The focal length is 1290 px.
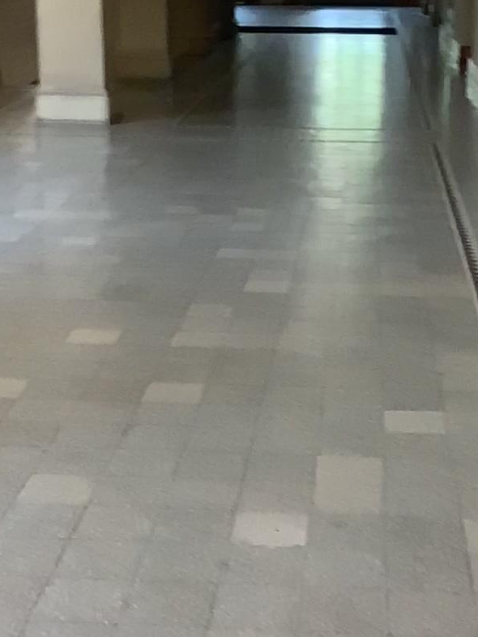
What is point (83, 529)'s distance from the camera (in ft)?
10.9

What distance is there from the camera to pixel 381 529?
3341mm

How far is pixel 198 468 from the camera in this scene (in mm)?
3703

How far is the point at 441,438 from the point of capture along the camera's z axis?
155 inches
